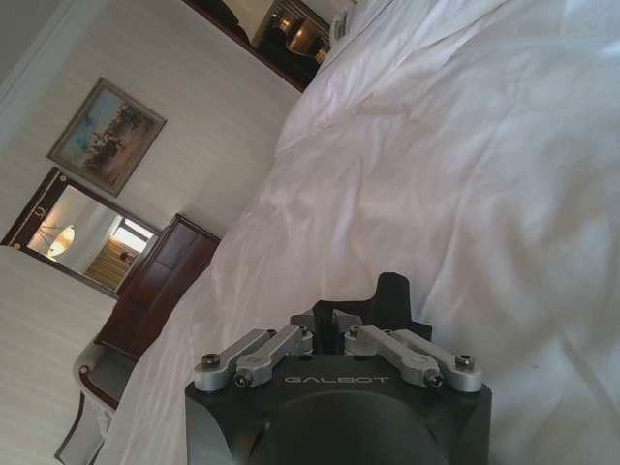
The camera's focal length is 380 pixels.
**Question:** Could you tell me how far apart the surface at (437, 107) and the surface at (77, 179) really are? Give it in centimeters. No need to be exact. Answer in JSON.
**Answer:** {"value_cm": 338}

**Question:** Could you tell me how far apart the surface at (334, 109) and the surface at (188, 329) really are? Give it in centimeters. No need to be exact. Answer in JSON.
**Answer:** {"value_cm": 67}

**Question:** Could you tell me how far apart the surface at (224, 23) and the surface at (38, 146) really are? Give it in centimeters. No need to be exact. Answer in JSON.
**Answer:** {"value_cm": 181}

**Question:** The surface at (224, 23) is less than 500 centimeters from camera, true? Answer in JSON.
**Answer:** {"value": true}

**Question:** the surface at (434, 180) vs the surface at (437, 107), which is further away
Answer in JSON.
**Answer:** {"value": "surface at (437, 107)"}

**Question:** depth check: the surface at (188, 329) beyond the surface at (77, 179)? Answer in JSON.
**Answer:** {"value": false}

